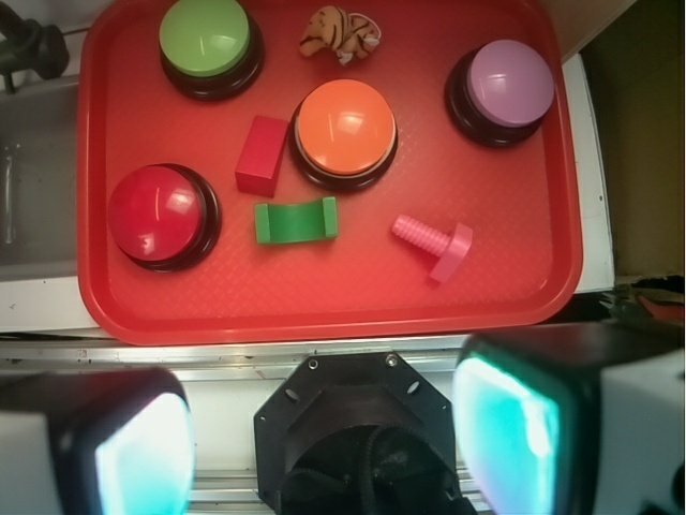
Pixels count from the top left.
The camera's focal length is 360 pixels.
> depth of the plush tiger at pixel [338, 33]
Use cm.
29.1 centimetres.
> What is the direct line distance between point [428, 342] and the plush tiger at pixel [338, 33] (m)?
0.277 metres.
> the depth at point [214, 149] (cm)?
31.8 centimetres.
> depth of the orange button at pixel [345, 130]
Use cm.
27.9 centimetres.
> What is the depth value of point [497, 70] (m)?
0.281 metres.
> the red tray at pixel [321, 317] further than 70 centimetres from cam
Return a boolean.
False
